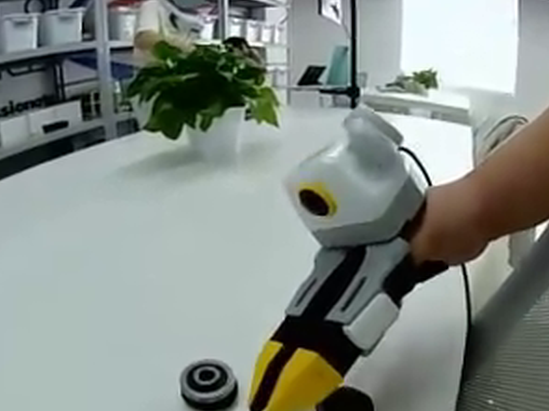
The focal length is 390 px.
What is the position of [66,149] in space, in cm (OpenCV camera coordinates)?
(-155.9, -48.3, 268.1)

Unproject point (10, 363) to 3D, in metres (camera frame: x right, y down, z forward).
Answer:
(-0.252, 0.136, 0.289)

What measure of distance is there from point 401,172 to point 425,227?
0.042m

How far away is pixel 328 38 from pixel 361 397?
5.681 meters

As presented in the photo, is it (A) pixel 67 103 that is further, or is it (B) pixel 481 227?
(A) pixel 67 103

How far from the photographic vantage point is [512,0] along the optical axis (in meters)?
4.219

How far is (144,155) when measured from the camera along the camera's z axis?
106.6 cm

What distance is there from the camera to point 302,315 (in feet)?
0.812

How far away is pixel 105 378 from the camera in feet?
0.922

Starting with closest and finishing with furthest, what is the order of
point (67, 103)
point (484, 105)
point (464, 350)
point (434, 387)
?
point (434, 387) < point (464, 350) < point (67, 103) < point (484, 105)

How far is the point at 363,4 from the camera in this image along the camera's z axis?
5.198m

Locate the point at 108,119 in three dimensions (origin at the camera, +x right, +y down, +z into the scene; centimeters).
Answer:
(-113.6, -63.3, 254.2)

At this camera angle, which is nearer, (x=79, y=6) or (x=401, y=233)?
(x=401, y=233)

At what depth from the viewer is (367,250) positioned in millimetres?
246

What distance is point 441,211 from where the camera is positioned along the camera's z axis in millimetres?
254

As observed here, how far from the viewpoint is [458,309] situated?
1.218 feet

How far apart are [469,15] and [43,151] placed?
5300 mm

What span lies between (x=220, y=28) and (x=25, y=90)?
73.80 inches

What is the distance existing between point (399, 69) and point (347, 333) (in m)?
5.611

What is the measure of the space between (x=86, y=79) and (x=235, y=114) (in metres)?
2.453

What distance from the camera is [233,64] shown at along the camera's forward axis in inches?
35.62

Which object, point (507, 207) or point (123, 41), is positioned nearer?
point (507, 207)

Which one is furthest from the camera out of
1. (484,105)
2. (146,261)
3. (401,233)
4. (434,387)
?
(484,105)
